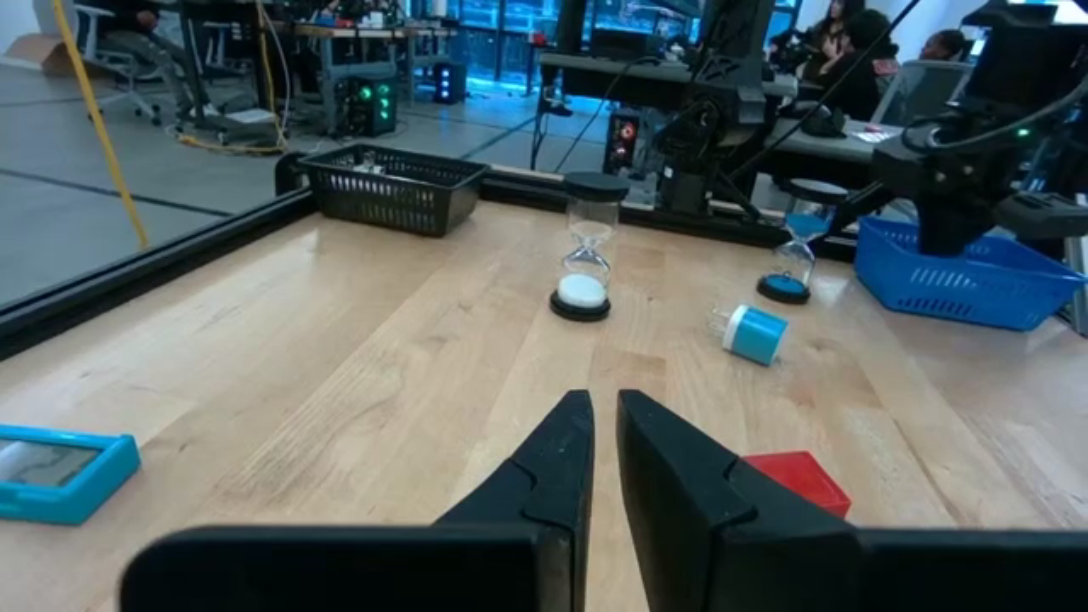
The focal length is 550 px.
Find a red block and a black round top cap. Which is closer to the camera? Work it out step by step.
Red block: at (794, 470), depth ≈ 25.8 cm
Black round top cap: at (590, 186), depth ≈ 36.6 cm
Compare the depths: 25.8 < 36.6
Closer: red block
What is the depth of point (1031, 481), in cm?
29.4
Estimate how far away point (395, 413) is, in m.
0.29
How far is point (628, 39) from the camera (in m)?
1.00
